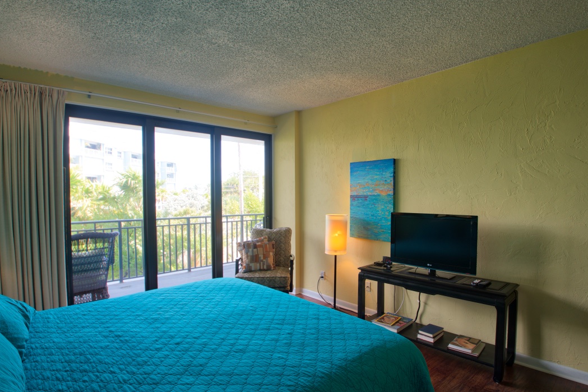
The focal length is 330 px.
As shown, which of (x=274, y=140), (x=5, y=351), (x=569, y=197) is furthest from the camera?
(x=274, y=140)

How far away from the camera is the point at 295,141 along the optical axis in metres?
4.53

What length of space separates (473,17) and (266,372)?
2.40 metres

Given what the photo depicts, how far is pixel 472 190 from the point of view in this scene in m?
2.85

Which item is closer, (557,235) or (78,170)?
(557,235)

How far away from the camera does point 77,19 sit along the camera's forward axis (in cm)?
222

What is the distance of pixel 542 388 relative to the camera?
2207 millimetres

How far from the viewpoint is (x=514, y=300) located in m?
2.47

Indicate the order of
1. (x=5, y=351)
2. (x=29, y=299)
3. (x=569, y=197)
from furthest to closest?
(x=29, y=299) → (x=569, y=197) → (x=5, y=351)

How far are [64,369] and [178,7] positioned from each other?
2.01 meters

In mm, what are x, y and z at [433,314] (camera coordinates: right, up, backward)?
(1361, -1154, -3096)

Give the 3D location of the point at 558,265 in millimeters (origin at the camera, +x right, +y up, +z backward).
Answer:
(2000, -526, -2358)

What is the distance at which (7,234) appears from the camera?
2.99 metres

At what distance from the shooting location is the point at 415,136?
3.26 metres

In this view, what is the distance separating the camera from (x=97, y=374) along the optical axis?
4.42 feet

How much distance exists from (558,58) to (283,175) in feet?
10.7

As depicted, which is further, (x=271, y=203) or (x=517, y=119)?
(x=271, y=203)

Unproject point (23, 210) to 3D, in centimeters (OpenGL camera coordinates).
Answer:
(-242, -13, -306)

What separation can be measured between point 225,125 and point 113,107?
4.32 feet

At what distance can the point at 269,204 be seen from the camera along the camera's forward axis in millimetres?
4922

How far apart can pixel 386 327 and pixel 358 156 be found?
189 cm

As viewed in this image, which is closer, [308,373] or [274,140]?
[308,373]

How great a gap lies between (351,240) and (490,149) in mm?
1799
